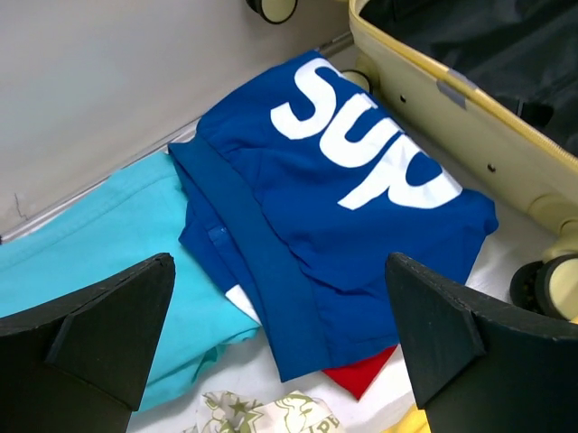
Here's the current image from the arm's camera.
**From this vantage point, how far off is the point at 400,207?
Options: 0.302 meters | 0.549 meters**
0.302 meters

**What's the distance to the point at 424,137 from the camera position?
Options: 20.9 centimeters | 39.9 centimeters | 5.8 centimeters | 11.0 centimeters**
39.9 centimeters

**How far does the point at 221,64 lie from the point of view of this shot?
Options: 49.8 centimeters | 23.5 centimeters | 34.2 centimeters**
49.8 centimeters

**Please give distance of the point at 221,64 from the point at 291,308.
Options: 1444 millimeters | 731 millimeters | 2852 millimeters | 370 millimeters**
370 millimeters

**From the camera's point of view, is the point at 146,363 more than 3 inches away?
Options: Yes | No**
Yes

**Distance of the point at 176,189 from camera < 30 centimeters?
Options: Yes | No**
No

